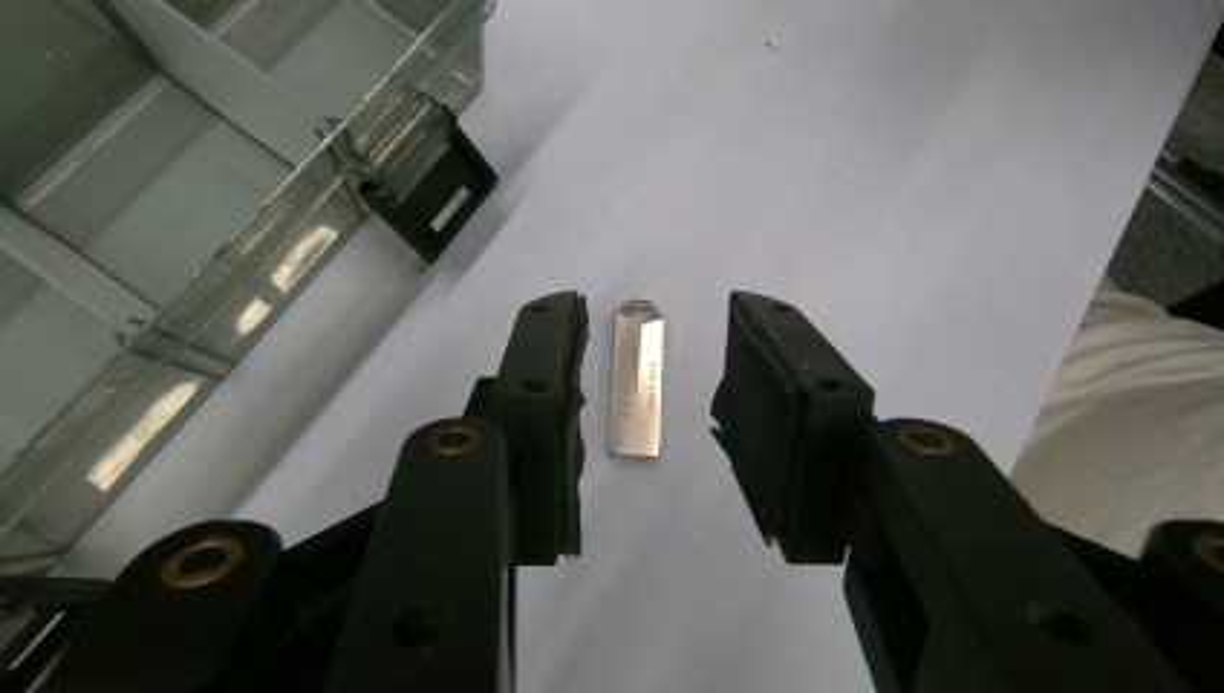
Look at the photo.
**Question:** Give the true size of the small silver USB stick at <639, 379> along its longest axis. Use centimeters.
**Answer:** 4 cm

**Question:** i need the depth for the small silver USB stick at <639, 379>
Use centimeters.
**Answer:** 16 cm

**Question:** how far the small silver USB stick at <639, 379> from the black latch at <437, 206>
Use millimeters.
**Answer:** 63 mm

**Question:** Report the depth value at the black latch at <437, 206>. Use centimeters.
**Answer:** 15 cm

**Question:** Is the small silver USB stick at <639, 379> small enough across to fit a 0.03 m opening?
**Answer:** yes

